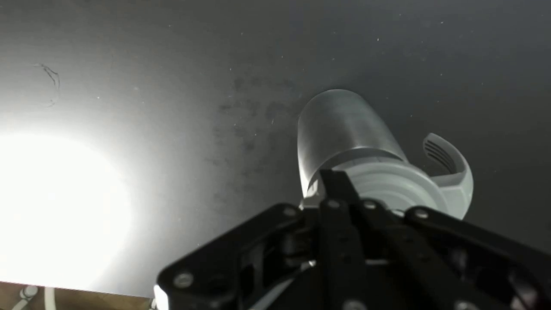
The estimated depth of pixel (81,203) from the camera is 48.5 cm.
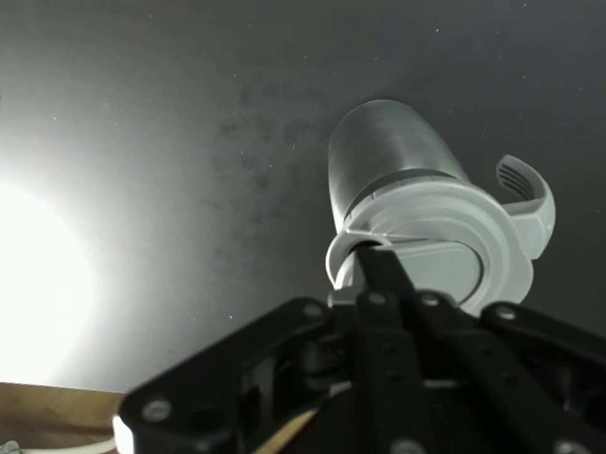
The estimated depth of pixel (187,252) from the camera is 49.7 cm.
